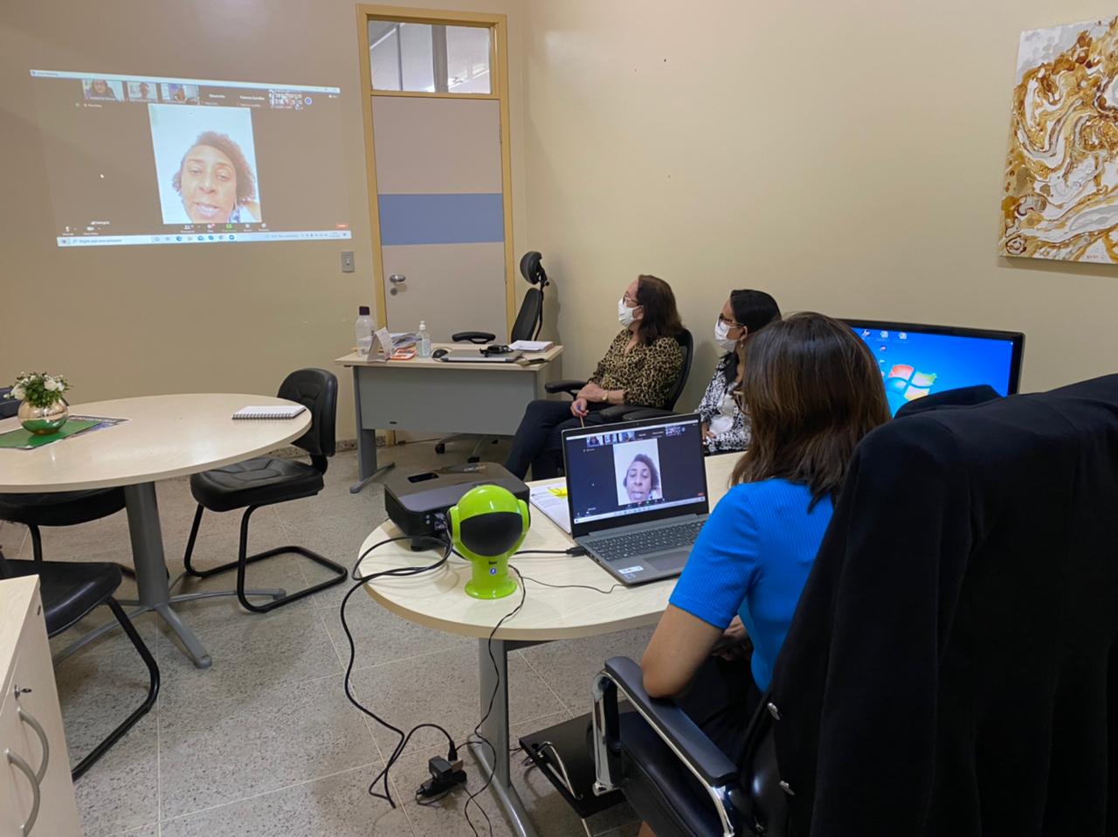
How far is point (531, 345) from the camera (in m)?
4.23
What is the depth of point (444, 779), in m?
1.92
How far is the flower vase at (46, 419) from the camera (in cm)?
248.6
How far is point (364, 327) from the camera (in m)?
4.19
